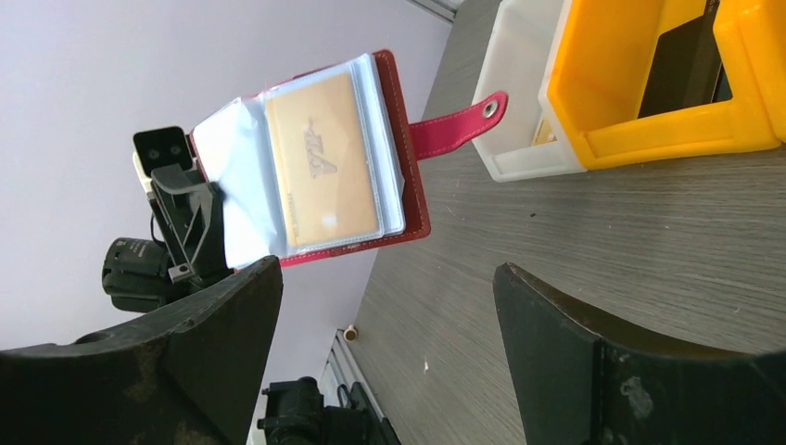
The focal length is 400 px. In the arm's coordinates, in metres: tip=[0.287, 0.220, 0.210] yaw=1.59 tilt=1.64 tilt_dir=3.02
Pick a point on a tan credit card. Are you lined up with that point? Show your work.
Tan credit card: at (328, 204)
Spot straight below the gripper: (720, 382)
Gap right in the picture ≈ -0.028 m
Gap up in the picture ≈ 0.059 m
Picture right, in the arm's axes = (cos(yaw), sin(yaw)) = (cos(1.59), sin(1.59)) = (-0.019, 1.000)
Picture up, in the arm's axes = (-sin(yaw), cos(yaw)) = (-1.000, -0.019)
Move = gap right * picture right + gap up * picture up = -0.028 * (-0.019, 1.000) + 0.059 * (-1.000, -0.019) = (-0.058, -0.029) m
New position = tip + move = (0.287, 0.220) + (-0.058, -0.029) = (0.229, 0.191) m
Length of the move = sqrt((-0.058)^2 + (-0.029)^2) = 0.065 m
Lined up (within 0.02 m)? 0.065 >= 0.02, so no
